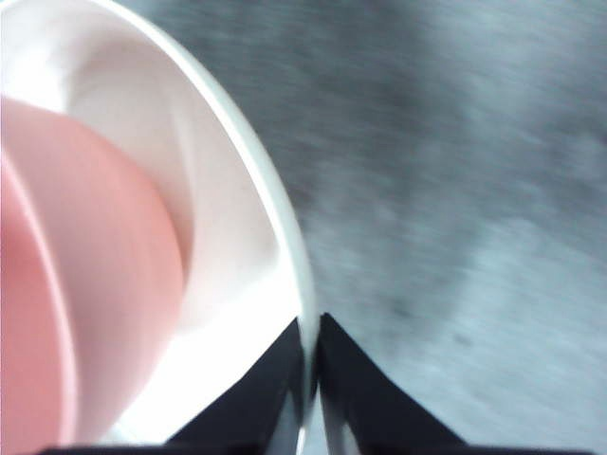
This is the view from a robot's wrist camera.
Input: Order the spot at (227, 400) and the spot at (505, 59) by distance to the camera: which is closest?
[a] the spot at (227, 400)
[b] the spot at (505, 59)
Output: a
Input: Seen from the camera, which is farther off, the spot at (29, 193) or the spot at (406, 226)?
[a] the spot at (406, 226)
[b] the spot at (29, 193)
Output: a
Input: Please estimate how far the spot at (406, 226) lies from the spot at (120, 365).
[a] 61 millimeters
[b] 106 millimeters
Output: b
